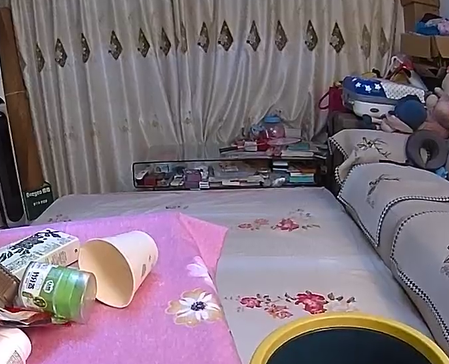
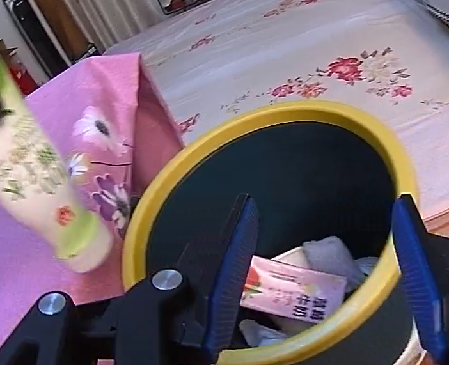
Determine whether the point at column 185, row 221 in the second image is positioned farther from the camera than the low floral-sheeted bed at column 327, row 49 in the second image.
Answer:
nope
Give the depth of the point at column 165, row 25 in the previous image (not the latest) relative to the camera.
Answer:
Roughly 2.82 meters.
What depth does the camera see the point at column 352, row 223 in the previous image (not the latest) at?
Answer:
Maybe 2.05 meters.
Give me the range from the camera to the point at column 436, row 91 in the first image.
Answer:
2.26 meters.
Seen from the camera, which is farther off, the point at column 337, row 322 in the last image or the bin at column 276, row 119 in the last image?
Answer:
My answer is the bin at column 276, row 119 in the last image.
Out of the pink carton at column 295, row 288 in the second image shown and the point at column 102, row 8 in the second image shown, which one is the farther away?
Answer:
The point at column 102, row 8 in the second image shown, by depth.
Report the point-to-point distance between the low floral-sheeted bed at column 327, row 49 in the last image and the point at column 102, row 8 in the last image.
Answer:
Around 2.14 meters, point to point.
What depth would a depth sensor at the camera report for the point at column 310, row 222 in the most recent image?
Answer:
0.41 meters.
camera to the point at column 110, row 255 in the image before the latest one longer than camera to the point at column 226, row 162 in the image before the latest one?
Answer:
nope
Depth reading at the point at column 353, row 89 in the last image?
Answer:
About 1.08 meters from the camera.
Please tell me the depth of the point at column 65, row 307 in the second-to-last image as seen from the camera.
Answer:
It's roughly 0.36 meters from the lens.
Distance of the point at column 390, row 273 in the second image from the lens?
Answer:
The camera is 0.20 meters from the point at column 390, row 273 in the second image.
